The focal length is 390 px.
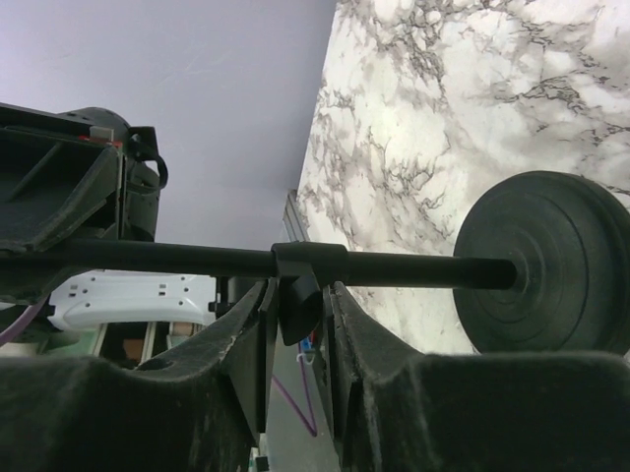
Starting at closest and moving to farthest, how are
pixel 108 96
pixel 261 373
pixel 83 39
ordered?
pixel 261 373
pixel 83 39
pixel 108 96

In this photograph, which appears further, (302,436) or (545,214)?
(302,436)

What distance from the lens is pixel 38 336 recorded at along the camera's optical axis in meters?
0.45

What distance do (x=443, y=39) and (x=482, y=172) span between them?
0.416 ft

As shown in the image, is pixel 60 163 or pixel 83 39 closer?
pixel 60 163

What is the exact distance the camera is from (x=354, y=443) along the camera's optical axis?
6.9 centimetres

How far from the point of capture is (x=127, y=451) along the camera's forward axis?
46mm

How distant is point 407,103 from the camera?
1.176 ft

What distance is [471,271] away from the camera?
0.604 ft

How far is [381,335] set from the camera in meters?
0.09

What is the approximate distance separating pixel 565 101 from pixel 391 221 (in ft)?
0.63

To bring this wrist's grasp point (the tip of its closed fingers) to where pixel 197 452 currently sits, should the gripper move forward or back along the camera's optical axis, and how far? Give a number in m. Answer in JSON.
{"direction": "back", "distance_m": 0.086}

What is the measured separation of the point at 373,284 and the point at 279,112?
1.925ft

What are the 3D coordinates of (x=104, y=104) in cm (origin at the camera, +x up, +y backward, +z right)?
(22.3, -63.4, -35.4)

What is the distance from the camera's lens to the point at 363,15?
0.47 meters

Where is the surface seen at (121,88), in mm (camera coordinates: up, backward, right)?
(247, -626, -322)

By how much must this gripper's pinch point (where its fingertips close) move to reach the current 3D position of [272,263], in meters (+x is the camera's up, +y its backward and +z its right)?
(0.009, -0.012, -0.013)

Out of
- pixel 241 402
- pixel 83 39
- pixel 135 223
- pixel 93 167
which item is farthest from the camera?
pixel 83 39

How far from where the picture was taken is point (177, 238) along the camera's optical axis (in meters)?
0.80

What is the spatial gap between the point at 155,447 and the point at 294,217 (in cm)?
68.7

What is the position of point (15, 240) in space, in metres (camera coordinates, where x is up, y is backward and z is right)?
(0.000, -0.120, -0.095)

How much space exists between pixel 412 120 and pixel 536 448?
1.139 ft

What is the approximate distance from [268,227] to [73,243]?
2.247ft

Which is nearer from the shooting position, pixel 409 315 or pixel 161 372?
pixel 161 372

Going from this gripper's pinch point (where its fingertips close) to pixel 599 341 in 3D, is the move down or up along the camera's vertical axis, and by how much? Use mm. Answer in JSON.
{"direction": "down", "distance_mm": 23}

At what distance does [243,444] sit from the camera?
0.10 meters

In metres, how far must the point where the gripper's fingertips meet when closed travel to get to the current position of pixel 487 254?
0.12
